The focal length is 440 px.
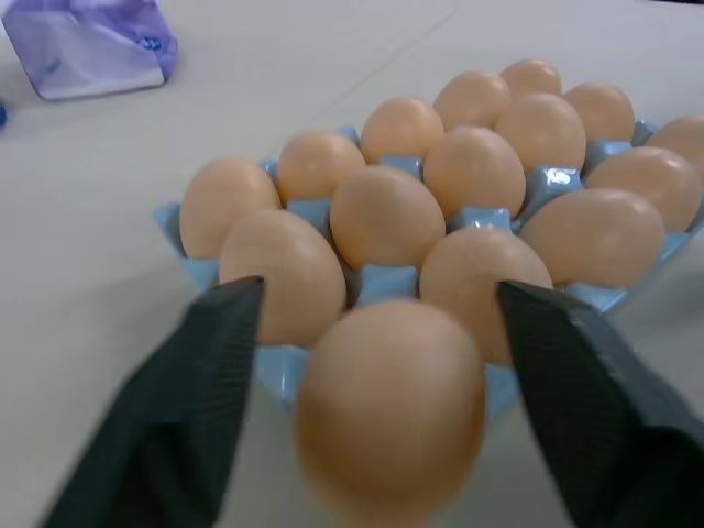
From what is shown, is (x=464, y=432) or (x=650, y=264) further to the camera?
(x=650, y=264)

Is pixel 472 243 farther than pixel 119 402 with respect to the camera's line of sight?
Yes

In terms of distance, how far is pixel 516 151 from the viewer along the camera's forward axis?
0.18m

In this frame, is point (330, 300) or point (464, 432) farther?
point (330, 300)

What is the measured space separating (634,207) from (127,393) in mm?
149

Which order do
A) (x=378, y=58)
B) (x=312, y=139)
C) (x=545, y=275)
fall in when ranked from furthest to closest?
(x=378, y=58)
(x=312, y=139)
(x=545, y=275)

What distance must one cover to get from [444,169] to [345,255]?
0.05 metres

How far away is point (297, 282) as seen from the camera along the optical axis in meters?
0.13

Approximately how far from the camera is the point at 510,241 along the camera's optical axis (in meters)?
0.13

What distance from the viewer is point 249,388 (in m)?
0.09

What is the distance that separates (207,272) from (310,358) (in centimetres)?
7.3

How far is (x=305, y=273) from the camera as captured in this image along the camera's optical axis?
0.424ft

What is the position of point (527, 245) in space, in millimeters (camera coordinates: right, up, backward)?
(57, 6, -136)

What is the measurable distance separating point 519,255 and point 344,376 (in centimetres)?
7.1

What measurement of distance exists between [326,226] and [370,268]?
1.05 inches

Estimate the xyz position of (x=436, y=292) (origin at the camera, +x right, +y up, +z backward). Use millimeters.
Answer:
(26, -8, -130)

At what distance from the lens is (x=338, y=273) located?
0.14m

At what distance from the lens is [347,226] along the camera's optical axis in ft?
0.48

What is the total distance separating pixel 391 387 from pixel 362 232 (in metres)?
0.07

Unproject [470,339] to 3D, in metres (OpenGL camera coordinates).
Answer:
(0.027, -0.016, -0.096)

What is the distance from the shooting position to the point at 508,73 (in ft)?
0.74

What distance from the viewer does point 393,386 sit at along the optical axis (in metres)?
0.08

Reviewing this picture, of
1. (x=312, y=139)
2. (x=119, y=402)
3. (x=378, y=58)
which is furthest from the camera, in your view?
(x=378, y=58)
